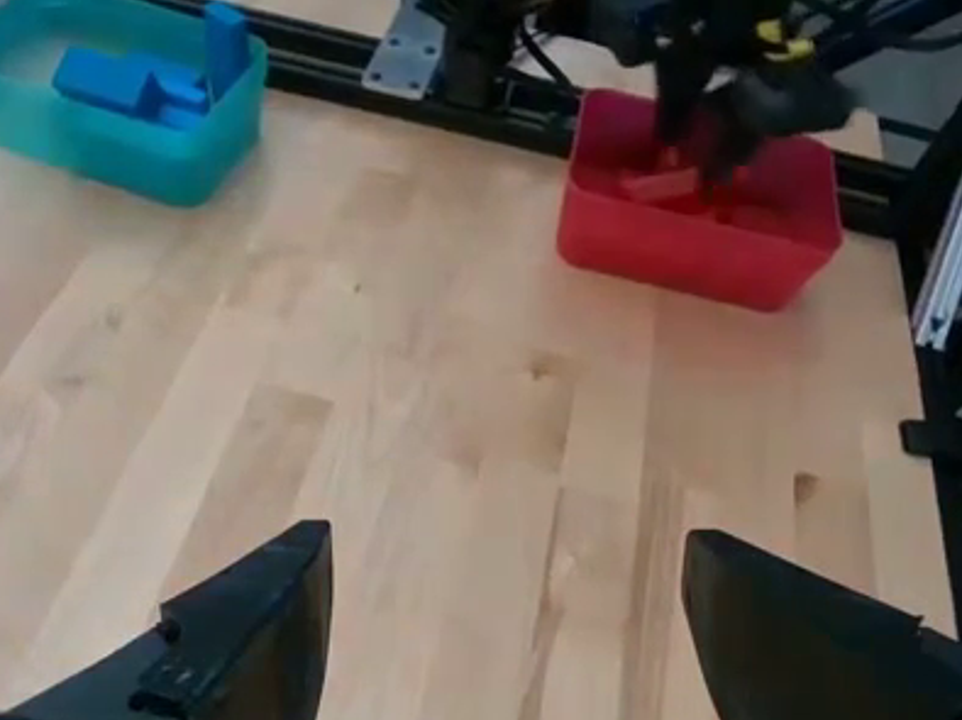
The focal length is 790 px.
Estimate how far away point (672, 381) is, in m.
0.52
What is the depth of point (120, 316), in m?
0.50
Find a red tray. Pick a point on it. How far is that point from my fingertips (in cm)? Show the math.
Where the fingertips would meet: pixel (519, 575), depth ~ 11.0 cm
Red tray: pixel (741, 250), depth ~ 52.8 cm
Forward = object depth - fingertip depth = 52.8 - 11.0 = 41.8 cm
Right of the fingertips ~ 18.7 cm
Down from the fingertips ~ -14.4 cm
Total distance = sqrt(forward**2 + right**2 + down**2) = sqrt(41.8**2 + 18.7**2 + (-14.4)**2) = 48.0 cm
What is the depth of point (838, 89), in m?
0.41
